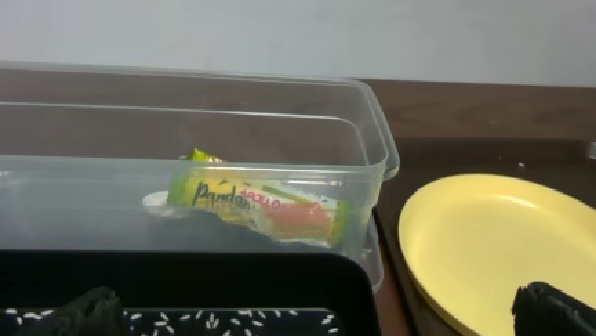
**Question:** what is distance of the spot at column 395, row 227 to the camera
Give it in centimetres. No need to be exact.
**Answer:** That's 36 centimetres.

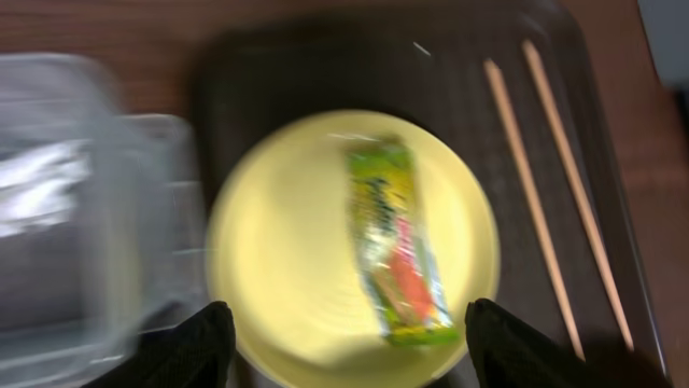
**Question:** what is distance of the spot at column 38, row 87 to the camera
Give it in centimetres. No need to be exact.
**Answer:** That's 22 centimetres.

